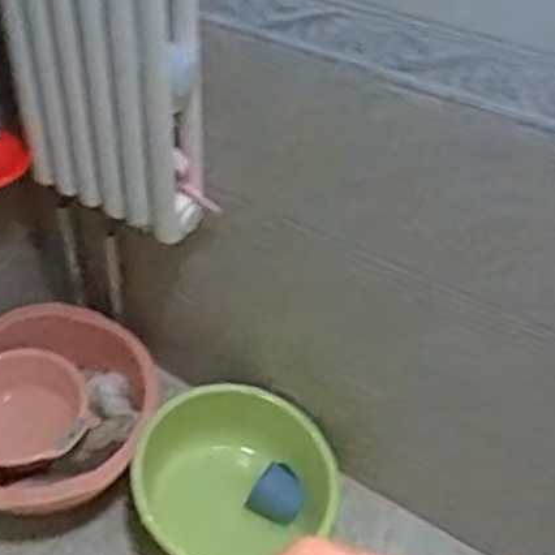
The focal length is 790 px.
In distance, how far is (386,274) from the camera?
42.24 inches

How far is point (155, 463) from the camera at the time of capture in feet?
4.642

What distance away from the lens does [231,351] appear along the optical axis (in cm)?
139.3

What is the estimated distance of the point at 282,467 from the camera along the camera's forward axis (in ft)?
4.663

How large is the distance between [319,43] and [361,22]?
70mm

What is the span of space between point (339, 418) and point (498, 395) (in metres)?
0.315

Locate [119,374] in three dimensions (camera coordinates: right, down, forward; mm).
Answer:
(-292, 178, 1449)

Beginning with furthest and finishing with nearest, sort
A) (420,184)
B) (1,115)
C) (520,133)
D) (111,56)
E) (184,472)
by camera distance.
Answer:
(184,472), (1,115), (111,56), (420,184), (520,133)

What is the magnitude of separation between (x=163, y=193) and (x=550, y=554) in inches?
31.56

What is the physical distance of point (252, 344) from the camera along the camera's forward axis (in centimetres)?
135.0

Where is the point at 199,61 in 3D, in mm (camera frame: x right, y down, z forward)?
(-95, -267, 951)

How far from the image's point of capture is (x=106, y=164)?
122.6 centimetres

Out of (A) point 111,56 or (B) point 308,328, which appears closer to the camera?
(A) point 111,56

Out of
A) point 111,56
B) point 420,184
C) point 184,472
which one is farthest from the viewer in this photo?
point 184,472

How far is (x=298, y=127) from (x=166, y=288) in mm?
500

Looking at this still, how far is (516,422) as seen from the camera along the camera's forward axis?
115.8 cm

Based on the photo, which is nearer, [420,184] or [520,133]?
[520,133]

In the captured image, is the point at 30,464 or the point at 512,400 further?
the point at 30,464

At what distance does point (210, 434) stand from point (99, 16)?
741 mm

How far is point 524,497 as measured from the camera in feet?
4.084

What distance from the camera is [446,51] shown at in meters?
0.761

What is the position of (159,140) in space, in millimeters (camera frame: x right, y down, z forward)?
(-166, -193, 1087)
